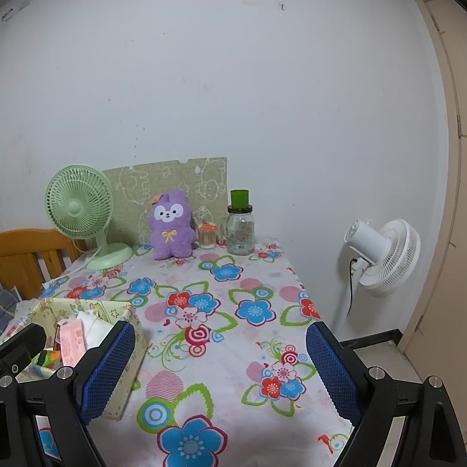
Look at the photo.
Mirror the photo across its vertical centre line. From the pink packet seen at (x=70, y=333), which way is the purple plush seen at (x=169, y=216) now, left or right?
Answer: Left
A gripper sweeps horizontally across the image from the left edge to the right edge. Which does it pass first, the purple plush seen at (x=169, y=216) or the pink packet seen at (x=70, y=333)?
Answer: The pink packet
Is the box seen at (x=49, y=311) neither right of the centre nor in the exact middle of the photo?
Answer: Yes
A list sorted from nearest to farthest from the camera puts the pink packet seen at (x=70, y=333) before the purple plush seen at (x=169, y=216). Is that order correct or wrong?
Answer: Correct
